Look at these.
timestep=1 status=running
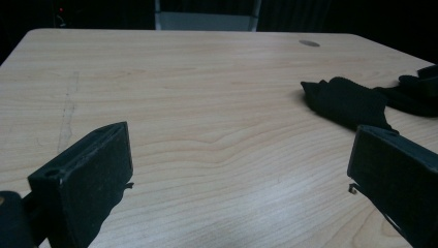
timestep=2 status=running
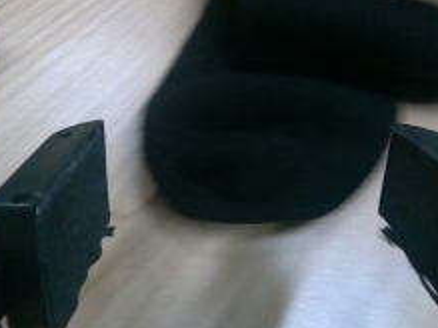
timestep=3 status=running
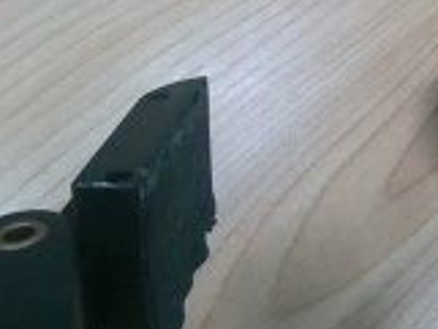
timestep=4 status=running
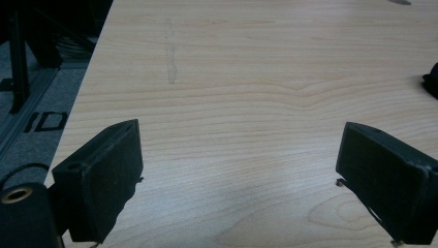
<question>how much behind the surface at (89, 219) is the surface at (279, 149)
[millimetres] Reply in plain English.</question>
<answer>by 106 mm</answer>
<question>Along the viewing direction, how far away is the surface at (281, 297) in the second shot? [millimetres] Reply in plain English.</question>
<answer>Approximately 124 mm.</answer>
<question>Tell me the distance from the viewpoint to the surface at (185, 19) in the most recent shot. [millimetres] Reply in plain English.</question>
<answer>Close to 320 mm.</answer>
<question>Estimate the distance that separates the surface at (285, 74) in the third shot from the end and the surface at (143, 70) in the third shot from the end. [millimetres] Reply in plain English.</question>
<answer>My estimate is 49 mm.</answer>
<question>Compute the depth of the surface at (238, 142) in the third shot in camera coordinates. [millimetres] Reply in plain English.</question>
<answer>The surface at (238, 142) in the third shot sits about 144 mm away.</answer>
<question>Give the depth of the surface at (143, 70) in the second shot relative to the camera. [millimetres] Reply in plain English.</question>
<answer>It's about 148 mm away.</answer>
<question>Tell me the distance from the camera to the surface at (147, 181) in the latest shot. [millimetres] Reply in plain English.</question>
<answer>The surface at (147, 181) in the latest shot sits about 142 mm away.</answer>
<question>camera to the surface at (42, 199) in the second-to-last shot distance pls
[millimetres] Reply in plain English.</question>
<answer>134 mm or so.</answer>
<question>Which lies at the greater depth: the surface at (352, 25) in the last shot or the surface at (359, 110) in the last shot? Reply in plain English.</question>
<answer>The surface at (352, 25) in the last shot is more distant.</answer>
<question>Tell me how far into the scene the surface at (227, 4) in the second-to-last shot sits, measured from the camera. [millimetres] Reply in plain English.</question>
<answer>It's 168 mm away.</answer>
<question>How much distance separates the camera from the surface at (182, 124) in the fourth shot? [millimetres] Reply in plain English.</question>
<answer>177 mm from the camera.</answer>
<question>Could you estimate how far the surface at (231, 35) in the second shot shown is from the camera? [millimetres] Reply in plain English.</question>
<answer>141 mm, roughly.</answer>
